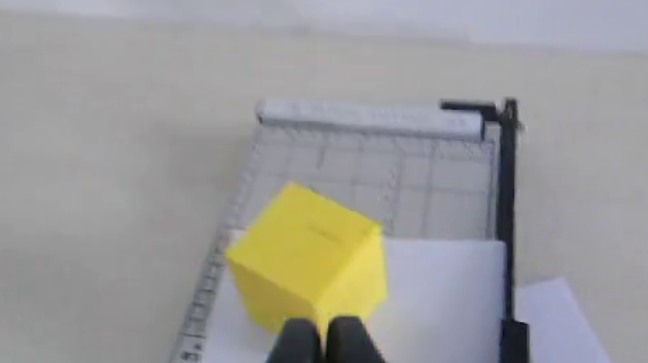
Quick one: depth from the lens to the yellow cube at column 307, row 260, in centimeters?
Close to 35.3 centimeters.
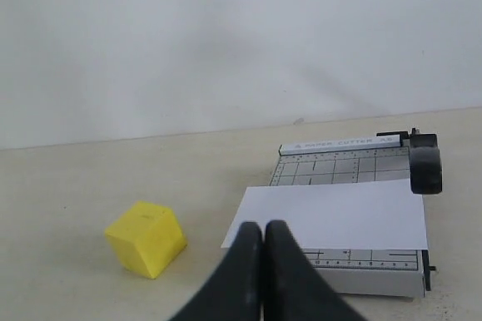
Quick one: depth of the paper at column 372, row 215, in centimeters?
Close to 43.0 centimeters.
